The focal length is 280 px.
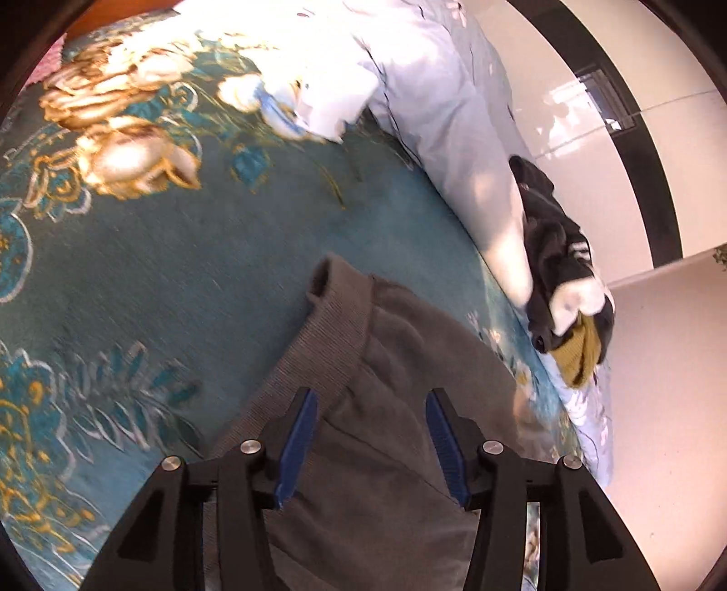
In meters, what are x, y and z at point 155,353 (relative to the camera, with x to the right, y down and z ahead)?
(-0.120, 0.020, 0.122)

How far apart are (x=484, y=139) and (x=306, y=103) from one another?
212 millimetres

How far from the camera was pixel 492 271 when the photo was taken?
39.2 centimetres

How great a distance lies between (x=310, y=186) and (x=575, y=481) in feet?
0.84

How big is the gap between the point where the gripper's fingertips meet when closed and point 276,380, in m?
0.05

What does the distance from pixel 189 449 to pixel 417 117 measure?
38.3 cm

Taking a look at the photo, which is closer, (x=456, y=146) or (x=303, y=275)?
(x=303, y=275)

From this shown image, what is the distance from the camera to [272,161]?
20.1 centimetres

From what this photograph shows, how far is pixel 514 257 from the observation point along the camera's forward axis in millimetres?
355

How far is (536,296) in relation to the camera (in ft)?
1.23

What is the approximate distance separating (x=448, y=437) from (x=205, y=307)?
5.83 inches

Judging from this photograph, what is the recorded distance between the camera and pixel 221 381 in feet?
0.47

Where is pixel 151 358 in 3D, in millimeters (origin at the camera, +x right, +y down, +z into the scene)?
(-121, 22, 120)

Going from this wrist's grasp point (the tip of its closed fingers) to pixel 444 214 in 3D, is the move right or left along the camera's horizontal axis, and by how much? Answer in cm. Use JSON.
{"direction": "right", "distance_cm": 10.0}

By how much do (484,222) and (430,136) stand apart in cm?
13.5

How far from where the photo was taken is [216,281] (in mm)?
156

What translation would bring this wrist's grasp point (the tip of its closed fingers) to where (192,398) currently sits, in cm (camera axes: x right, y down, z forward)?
(-9.9, 1.1, 0.0)

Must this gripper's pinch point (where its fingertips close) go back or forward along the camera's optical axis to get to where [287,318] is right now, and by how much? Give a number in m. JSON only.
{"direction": "forward", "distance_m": 0.052}

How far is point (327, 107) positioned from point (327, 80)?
0.04 metres

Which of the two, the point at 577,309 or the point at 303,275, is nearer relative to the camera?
the point at 303,275

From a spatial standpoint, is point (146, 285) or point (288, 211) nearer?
point (146, 285)

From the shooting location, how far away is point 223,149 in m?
0.17

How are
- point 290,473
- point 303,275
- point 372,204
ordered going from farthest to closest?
point 372,204, point 303,275, point 290,473

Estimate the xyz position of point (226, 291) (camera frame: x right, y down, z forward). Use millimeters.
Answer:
(-89, -17, 159)

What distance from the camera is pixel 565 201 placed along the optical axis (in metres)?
1.29

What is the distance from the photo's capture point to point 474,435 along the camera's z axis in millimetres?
83

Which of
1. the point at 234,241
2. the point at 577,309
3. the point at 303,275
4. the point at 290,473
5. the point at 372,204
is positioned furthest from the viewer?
the point at 577,309
